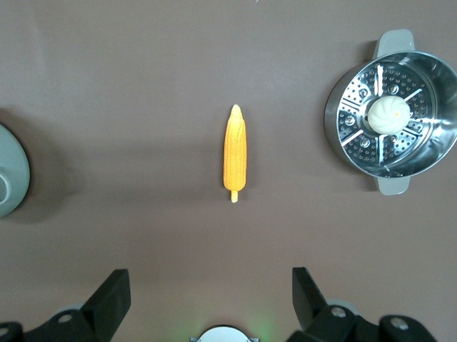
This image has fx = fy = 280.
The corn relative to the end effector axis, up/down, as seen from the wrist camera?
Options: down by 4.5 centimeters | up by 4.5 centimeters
up by 4.5 centimeters
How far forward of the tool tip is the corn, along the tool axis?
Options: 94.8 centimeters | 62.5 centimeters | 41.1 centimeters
41.1 centimeters
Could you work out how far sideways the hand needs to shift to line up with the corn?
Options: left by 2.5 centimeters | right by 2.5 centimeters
right by 2.5 centimeters
